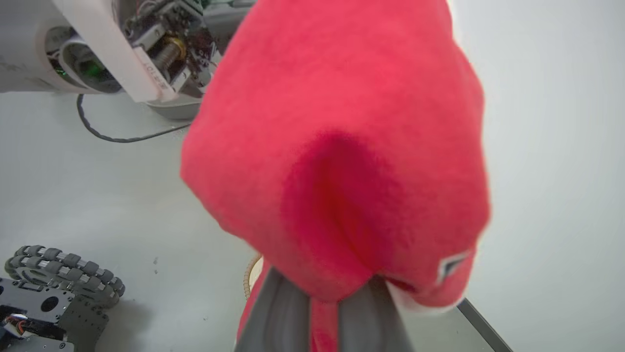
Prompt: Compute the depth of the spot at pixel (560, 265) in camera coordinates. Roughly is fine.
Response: 38cm

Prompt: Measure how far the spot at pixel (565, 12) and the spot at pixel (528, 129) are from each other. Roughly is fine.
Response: 17cm

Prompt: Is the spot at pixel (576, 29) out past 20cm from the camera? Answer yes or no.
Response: yes

